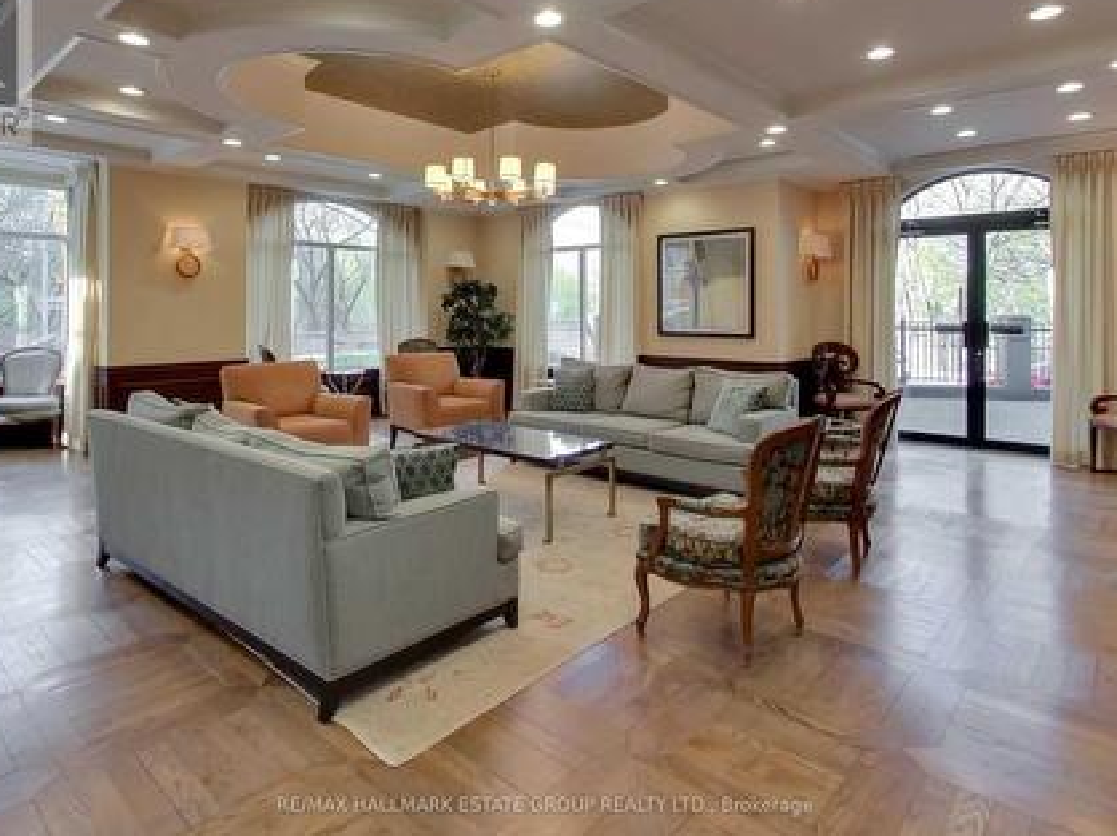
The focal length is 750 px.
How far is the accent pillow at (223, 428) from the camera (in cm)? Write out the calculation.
Opposite edges: (192, 420), (247, 435)
Actual span ~ 25.5 cm
Apparent span = sqrt((247 - 192)**2 + (435 - 420)**2) = 57 px
Depth = focal length * actual span / apparent span = 750 * 25.5 / 57 = 335.5 cm
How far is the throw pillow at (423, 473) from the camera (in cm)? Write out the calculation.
Opposite edges: (394, 462), (458, 462)
Actual span ~ 25.7 cm
Apparent span = 458 - 394 = 64 px
Depth = focal length * actual span / apparent span = 750 * 25.7 / 64 = 301.2 cm
